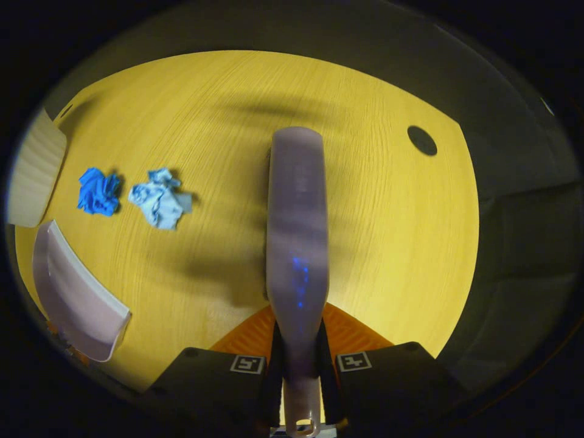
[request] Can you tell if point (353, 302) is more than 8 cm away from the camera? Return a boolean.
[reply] true
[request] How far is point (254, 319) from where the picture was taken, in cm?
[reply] 11.1 cm, roughly.
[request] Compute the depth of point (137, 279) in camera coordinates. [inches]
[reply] It's about 5.8 in away.
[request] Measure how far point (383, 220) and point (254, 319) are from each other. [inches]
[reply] About 6.4 in apart.
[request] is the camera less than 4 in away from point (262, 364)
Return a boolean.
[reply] true
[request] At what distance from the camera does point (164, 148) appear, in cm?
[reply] Point (164, 148) sits about 17.5 cm away.
